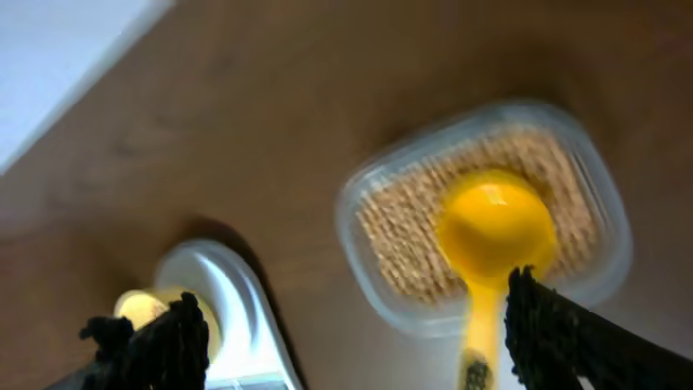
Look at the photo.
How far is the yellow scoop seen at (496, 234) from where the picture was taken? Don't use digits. Twenty-two centimetres
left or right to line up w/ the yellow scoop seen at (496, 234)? Right
